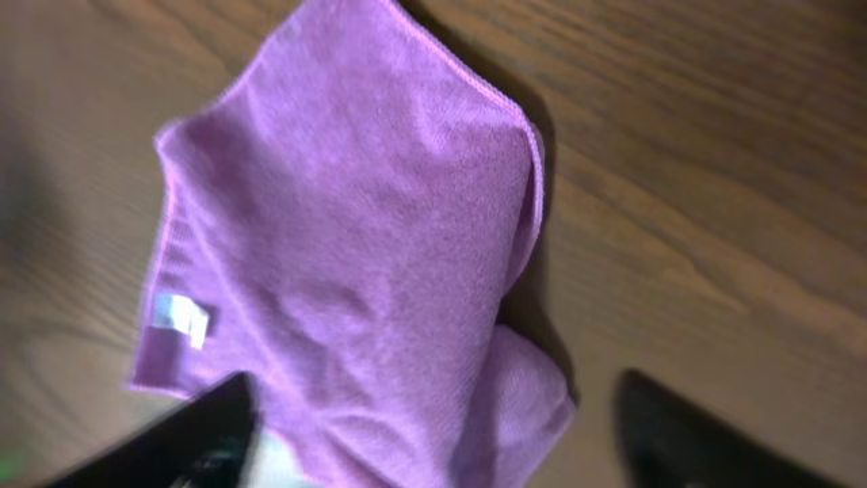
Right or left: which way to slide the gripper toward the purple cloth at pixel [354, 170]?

left

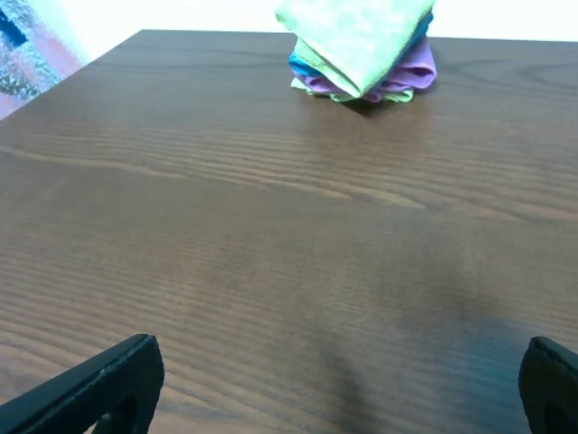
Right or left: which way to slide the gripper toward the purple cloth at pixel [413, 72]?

right

